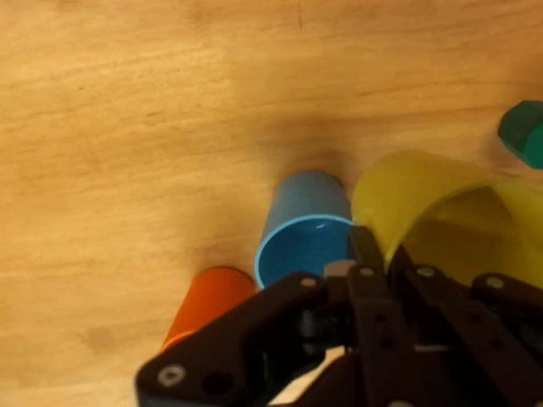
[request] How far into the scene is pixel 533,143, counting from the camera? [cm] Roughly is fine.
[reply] 26 cm
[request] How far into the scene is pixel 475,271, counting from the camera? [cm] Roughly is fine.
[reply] 18 cm
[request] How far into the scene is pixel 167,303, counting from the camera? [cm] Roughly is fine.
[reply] 37 cm
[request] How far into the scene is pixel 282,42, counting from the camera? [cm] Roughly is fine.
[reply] 26 cm
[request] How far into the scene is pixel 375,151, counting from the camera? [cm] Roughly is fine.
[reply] 30 cm
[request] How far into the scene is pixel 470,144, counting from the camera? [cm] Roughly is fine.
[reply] 29 cm
